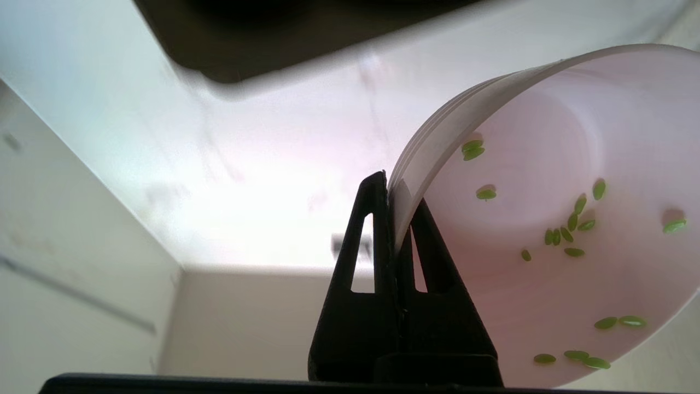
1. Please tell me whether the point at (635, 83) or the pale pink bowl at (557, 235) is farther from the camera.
the pale pink bowl at (557, 235)
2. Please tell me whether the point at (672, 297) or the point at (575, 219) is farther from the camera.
the point at (575, 219)
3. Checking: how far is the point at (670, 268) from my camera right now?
approximately 14.6cm
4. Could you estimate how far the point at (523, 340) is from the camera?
approximately 16.7cm
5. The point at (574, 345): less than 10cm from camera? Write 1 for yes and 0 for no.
0
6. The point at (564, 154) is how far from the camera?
approximately 15.8cm
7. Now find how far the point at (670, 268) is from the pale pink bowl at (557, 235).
approximately 4.4cm
